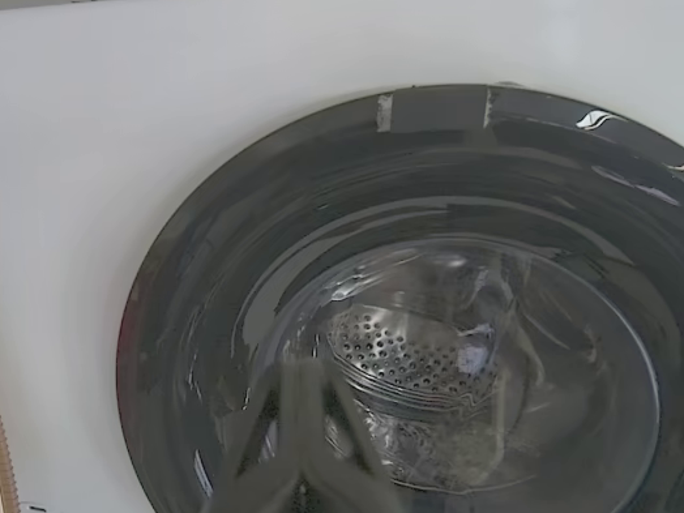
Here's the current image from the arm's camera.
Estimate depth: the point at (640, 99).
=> 40.0 centimeters
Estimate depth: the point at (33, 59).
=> 42.6 centimeters
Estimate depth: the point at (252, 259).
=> 44.1 centimeters
